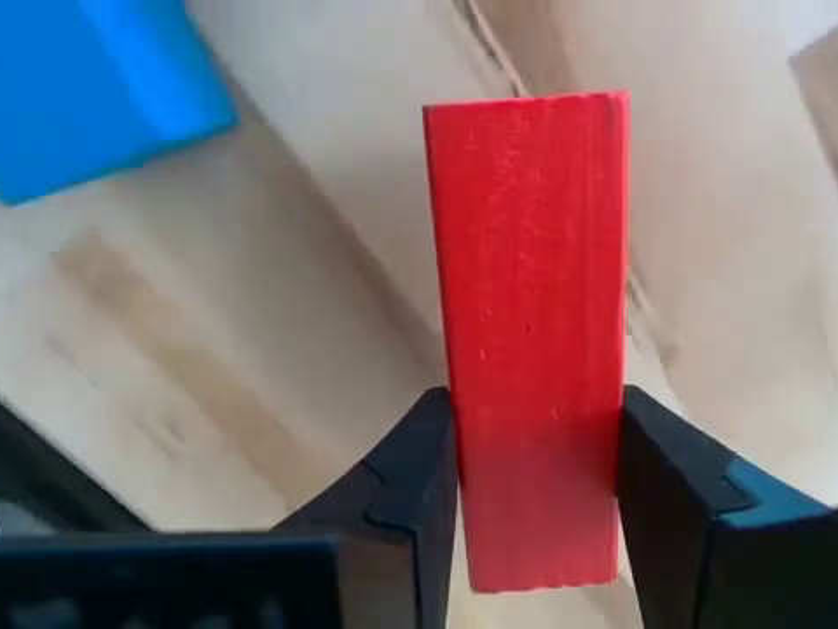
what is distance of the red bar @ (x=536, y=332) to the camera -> around 8.6 cm
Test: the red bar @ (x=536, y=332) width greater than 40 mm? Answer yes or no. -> no
